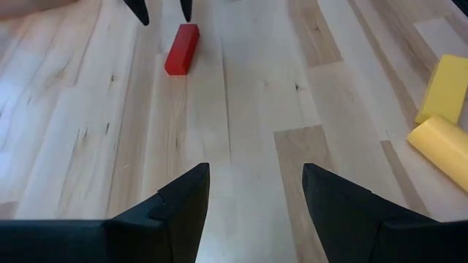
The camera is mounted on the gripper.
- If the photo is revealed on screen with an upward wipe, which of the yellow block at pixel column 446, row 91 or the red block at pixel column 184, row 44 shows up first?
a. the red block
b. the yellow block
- b.
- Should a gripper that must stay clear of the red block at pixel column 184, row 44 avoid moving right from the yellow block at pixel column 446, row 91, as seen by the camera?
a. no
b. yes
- a.
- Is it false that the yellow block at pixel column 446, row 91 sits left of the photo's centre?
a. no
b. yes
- b.
